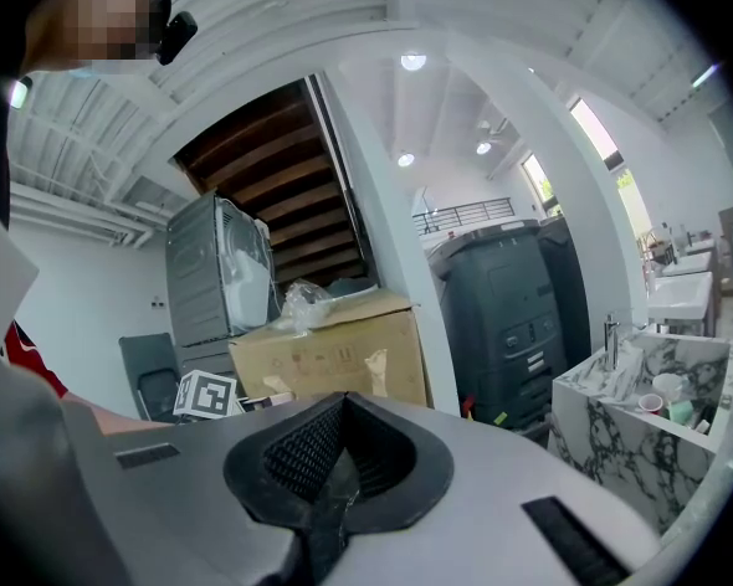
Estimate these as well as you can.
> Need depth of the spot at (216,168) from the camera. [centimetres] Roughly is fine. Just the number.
122
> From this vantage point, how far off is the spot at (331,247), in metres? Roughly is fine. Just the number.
2.12
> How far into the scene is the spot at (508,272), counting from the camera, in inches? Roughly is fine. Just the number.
29
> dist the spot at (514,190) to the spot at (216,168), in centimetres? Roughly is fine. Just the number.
392
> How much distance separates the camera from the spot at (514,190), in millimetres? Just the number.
2378
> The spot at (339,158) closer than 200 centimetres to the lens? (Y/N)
Y
